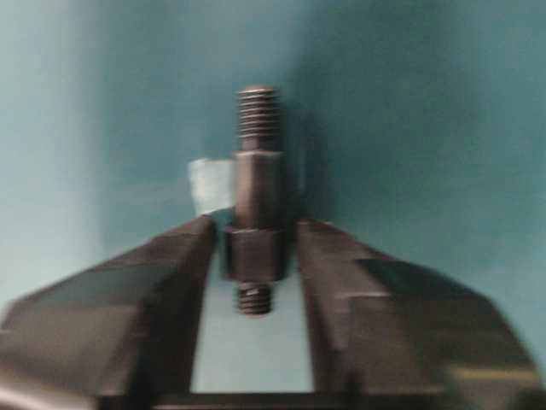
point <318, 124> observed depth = 15.1 centimeters.
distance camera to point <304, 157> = 15.3 centimeters.
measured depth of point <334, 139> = 15.2 centimeters.
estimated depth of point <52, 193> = 15.4 centimeters.
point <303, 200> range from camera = 15.6 centimeters.
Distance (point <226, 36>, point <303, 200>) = 4.9 centimeters.
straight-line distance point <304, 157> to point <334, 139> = 0.9 centimeters.
